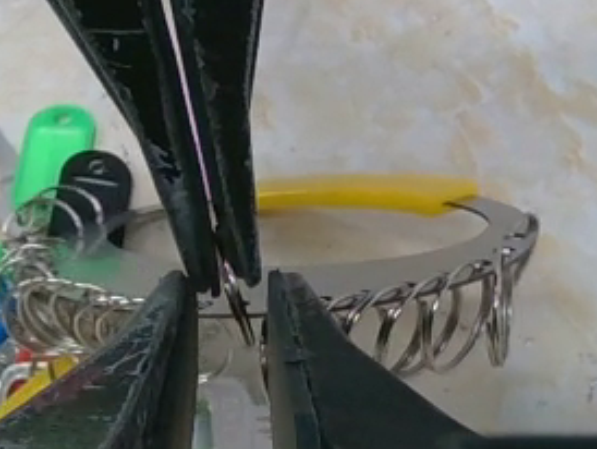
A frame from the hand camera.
estimated depth of the spot at pixel column 203, row 273 = 14.9 cm
further back: the spot at pixel column 279, row 118 or the spot at pixel column 330, row 354 = the spot at pixel column 279, row 118
the spot at pixel column 452, row 375 observed depth = 22.6 cm
